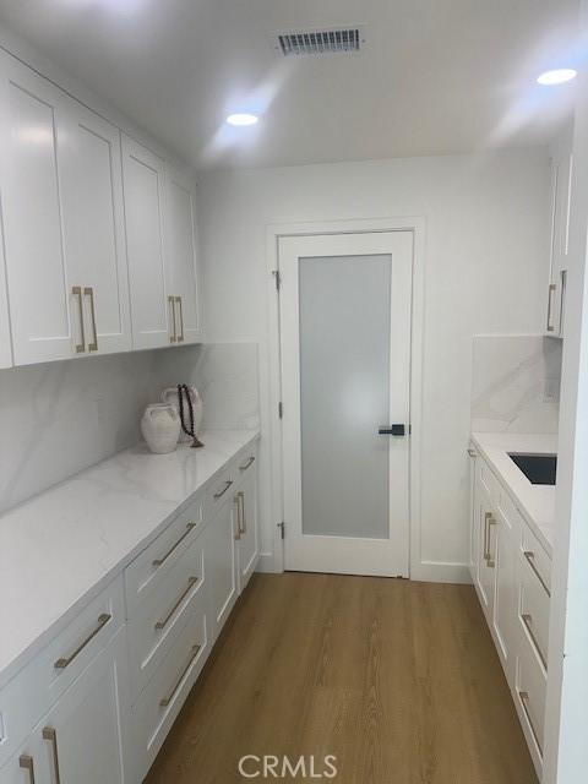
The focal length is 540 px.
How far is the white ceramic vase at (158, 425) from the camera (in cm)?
274.6
